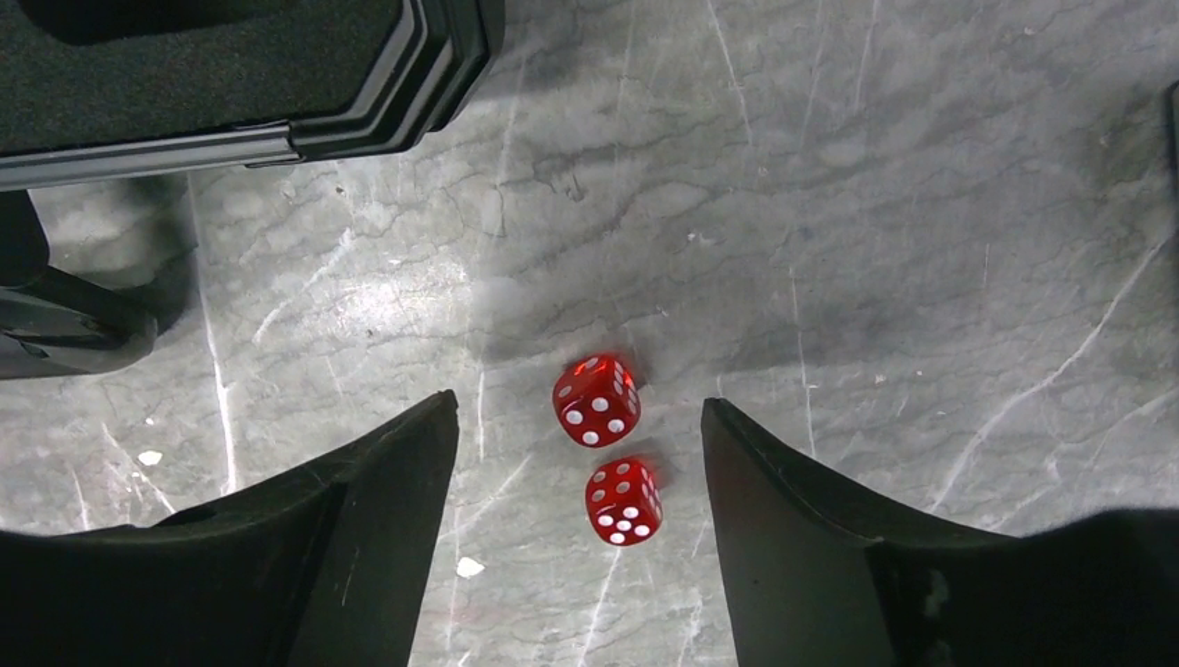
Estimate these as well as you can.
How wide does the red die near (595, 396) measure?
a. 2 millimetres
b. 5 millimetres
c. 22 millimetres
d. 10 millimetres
c
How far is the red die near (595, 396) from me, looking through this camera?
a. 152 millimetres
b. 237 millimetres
a
